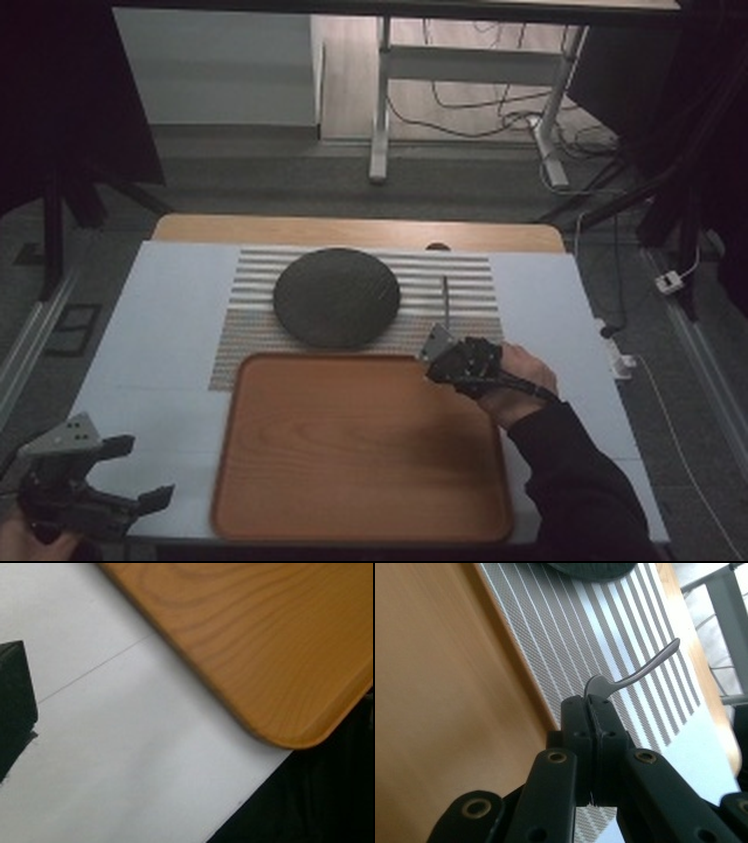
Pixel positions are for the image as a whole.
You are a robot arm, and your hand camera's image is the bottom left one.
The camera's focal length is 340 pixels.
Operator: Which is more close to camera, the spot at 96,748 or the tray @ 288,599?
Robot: spot at 96,748
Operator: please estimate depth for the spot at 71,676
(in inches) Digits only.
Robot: 7.3
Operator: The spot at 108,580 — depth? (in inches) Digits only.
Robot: 8.5
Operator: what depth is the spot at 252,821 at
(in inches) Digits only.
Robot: 7.4
